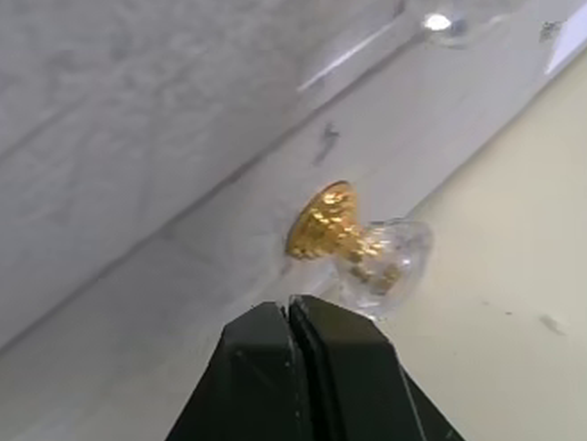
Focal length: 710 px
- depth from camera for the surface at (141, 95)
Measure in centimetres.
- 6.2 centimetres
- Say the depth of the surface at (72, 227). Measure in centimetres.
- 6.5 centimetres
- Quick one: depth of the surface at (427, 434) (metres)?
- 0.069 metres
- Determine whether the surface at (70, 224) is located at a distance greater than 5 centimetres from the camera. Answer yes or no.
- yes
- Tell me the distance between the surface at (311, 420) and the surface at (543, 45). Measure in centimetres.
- 11.2 centimetres
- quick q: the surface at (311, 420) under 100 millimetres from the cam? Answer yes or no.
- yes
